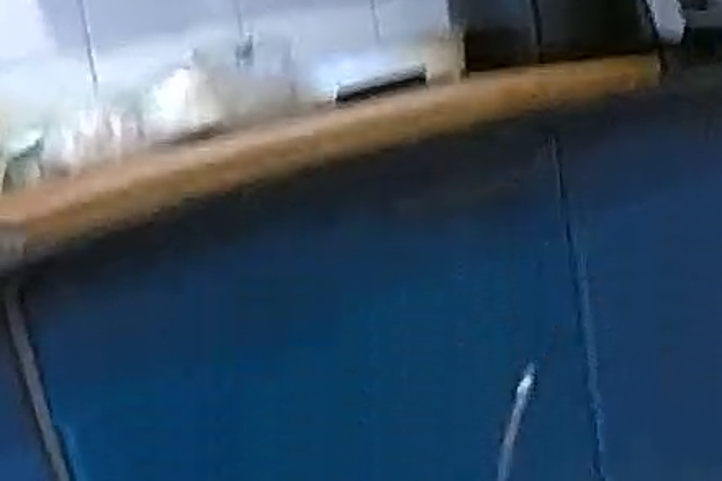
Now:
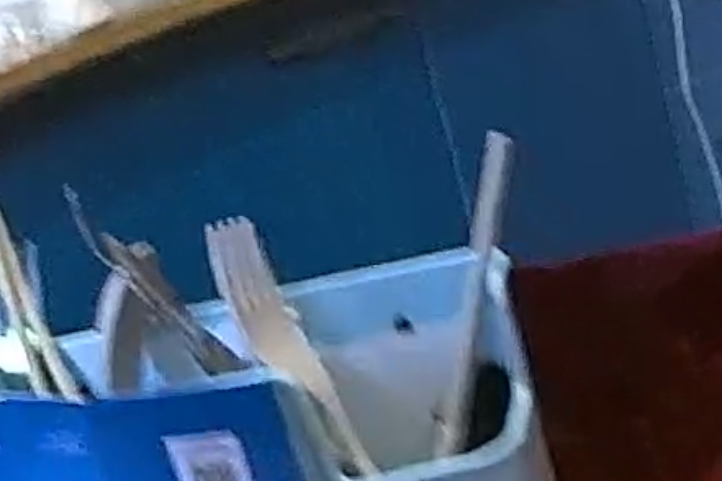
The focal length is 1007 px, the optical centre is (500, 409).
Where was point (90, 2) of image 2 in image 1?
[202, 99]
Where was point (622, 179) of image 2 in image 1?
out of view
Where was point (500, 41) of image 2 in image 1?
[655, 214]
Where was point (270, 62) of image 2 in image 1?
[397, 219]
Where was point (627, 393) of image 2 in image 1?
out of view
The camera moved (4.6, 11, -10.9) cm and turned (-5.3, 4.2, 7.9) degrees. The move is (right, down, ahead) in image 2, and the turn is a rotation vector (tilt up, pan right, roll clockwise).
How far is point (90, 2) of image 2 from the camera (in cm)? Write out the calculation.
Same point in image 1: (202, 99)
Lens distortion: too large to triangulate
Depth by eye ≈ 97.1 cm
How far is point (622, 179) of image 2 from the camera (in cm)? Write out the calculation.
Same point in image 1: out of view, so can't triangulate
Depth by eye ≈ 121.7 cm
